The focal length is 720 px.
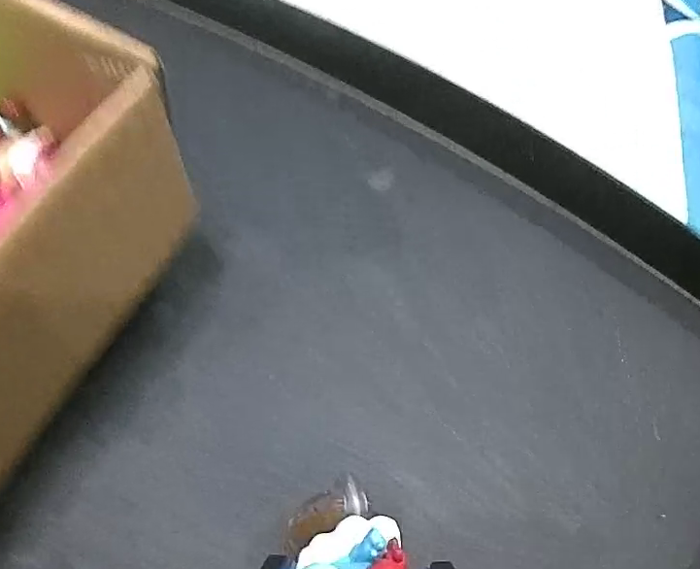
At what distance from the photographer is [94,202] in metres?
0.190

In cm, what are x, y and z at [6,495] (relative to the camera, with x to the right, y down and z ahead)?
(-12.4, 7.2, 23.1)

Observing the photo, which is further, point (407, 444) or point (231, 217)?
point (231, 217)

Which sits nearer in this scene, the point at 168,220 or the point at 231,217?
the point at 168,220

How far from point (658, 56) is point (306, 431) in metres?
0.260

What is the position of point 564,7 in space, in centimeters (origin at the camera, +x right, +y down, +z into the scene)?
(10.9, -14.8, 34.9)

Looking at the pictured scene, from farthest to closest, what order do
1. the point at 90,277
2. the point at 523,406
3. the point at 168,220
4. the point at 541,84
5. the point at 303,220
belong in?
the point at 541,84
the point at 303,220
the point at 523,406
the point at 168,220
the point at 90,277

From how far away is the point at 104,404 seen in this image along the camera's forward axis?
0.811ft

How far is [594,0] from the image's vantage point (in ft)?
1.155

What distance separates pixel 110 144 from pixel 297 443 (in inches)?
4.79

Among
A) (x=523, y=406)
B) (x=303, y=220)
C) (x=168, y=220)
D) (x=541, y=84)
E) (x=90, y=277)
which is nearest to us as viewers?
(x=90, y=277)

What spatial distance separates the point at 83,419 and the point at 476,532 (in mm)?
146

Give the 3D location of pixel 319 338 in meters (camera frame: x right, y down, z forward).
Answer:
(-0.011, 0.020, 0.264)

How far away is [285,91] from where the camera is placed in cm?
31.0

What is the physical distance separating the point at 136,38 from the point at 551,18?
0.668 ft

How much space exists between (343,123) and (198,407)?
13.4cm

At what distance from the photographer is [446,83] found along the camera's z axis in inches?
11.04

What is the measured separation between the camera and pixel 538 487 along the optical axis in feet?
0.807

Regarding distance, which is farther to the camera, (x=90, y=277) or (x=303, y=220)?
(x=303, y=220)

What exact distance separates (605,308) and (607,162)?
0.244ft

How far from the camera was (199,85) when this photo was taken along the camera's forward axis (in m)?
0.310

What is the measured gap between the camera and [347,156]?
29.7 cm

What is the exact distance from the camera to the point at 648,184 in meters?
0.307
